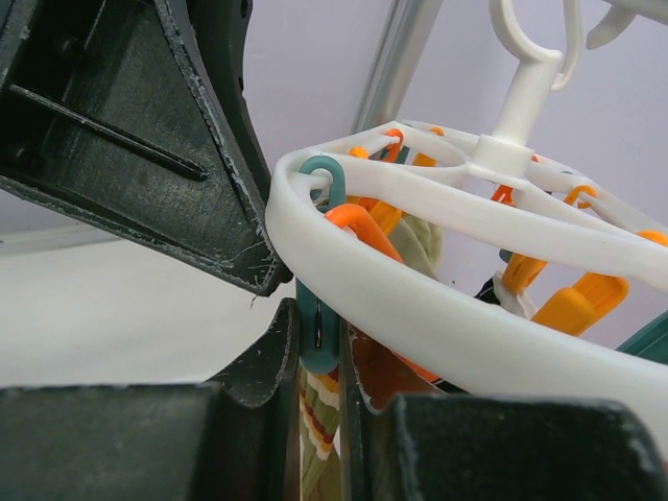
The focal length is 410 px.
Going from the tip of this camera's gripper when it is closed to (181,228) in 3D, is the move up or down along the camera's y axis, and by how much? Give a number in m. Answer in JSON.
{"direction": "up", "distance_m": 0.027}

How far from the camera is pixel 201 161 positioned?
0.116 m

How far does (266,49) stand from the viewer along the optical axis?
62.7cm

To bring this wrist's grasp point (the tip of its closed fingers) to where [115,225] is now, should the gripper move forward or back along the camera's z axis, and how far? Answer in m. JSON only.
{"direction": "back", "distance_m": 0.036}

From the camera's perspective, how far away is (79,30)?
10.9 centimetres

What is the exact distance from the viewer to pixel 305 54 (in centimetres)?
66.2

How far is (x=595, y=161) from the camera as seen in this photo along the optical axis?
1.505 ft

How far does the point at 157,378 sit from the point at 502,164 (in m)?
0.462

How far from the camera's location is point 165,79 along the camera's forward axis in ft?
0.372

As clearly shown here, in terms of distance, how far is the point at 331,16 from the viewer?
63.5 centimetres

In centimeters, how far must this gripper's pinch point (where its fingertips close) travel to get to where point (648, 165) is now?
43.8

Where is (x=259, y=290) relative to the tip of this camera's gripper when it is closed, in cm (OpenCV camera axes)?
(-1.8, -0.9, -2.9)

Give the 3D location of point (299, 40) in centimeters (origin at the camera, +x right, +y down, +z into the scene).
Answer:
(-5.6, -33.4, 64.0)

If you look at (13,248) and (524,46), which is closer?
(524,46)

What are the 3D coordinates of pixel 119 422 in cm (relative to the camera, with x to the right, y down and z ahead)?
(-1.7, 1.3, 3.1)

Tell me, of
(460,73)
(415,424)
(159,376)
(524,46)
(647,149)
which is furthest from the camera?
(460,73)

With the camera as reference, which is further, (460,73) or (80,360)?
(460,73)

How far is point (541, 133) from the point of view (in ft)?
1.657

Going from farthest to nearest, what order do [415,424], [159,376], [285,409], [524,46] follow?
[159,376] → [524,46] → [285,409] → [415,424]

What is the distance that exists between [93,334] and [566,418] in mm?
580

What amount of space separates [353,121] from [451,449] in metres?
0.819

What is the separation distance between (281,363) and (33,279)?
1.961 ft

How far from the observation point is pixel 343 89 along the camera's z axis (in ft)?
2.430

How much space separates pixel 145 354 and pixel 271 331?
47.0cm

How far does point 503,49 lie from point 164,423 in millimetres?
622

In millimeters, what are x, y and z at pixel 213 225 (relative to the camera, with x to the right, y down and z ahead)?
(-35, -7, 118)

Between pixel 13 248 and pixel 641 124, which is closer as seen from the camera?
pixel 641 124
